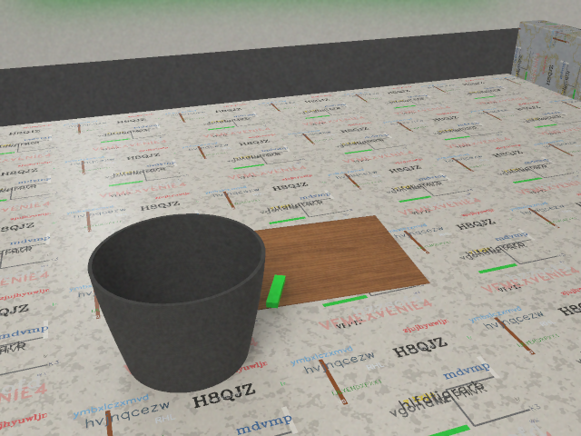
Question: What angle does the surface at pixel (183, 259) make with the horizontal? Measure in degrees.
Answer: 80°

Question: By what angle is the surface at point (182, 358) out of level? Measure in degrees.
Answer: 79°

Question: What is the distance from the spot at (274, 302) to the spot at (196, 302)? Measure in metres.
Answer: 0.218 m

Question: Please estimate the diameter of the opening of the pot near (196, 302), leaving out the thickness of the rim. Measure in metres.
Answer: 0.177 m

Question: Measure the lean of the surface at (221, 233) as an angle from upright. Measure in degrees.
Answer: 7°

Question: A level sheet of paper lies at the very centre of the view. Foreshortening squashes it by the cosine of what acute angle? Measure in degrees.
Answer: 62°

